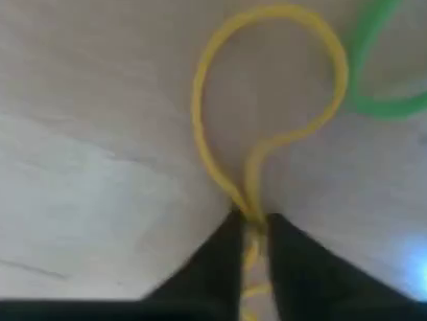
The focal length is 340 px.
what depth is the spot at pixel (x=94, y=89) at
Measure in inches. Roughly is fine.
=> I'd say 3 in.
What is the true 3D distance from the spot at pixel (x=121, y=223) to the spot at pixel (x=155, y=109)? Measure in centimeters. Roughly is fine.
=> It comes to 4 cm.
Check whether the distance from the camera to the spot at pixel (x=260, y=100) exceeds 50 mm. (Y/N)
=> Y
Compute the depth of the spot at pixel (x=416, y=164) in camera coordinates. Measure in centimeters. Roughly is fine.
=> 9 cm or so.
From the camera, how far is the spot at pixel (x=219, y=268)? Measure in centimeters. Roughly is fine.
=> About 6 cm from the camera.
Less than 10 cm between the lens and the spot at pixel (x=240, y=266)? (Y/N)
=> Y
